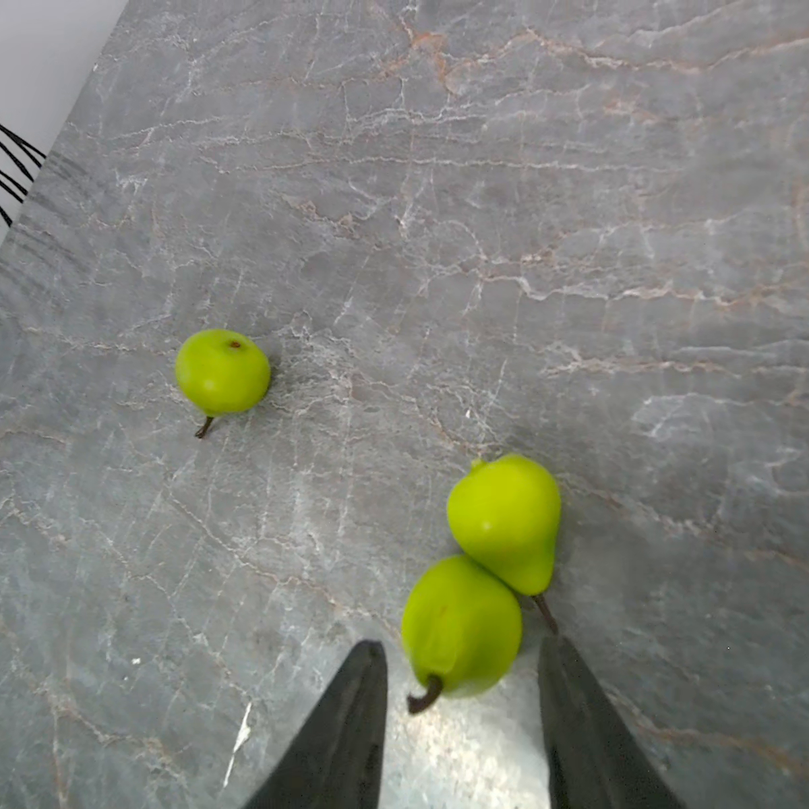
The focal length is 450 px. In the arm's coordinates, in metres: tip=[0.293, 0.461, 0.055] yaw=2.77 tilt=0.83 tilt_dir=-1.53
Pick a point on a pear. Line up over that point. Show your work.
Pear: at (462, 619)
Where the gripper would land: (478, 647)
Offset right in the image ≈ -0.004 m
Offset up in the image ≈ 0.005 m
Image right, in the arm's axes = (cos(yaw), sin(yaw)) = (cos(2.77), sin(2.77)) = (-0.932, 0.363)
Image up, in the arm's axes = (-sin(yaw), cos(yaw)) = (-0.363, -0.932)
Move = offset right * image right + offset up * image up = -0.004 * (-0.932, 0.363) + 0.005 * (-0.363, -0.932) = (0.002, -0.006) m
Goal = tip + move = (0.293, 0.461) + (0.002, -0.006) = (0.295, 0.455) m
Distance to move = sqrt(0.002^2 + (-0.006)^2) = 0.006 m
Lined up already (within 0.02 m)? 0.006 < 0.02, so yes
